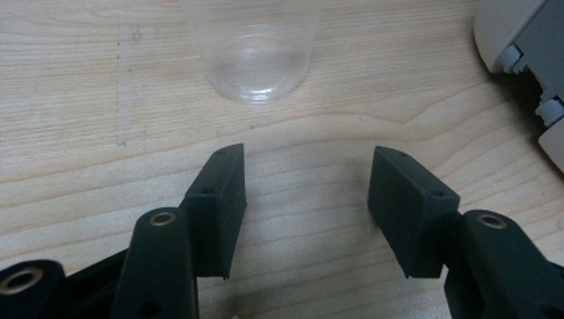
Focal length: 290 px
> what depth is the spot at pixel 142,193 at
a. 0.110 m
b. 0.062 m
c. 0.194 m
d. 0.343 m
a.
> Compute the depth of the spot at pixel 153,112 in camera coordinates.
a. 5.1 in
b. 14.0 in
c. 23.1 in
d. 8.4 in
a.
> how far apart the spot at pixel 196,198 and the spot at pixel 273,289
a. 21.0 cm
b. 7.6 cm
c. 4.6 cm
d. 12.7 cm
c.
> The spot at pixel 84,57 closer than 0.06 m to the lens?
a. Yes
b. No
b.
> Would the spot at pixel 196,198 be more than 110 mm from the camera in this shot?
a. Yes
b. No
b.
